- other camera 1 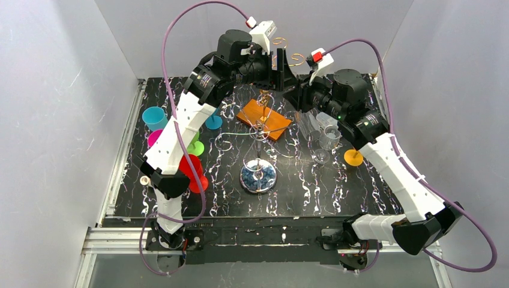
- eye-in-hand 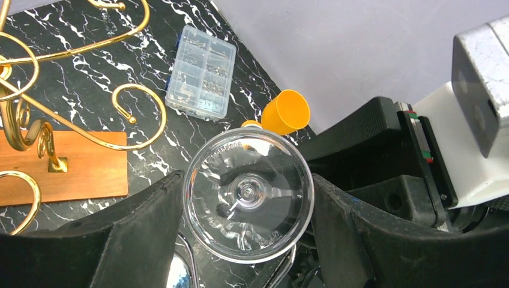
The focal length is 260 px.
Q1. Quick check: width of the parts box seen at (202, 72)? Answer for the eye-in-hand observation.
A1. 5.4 inches.

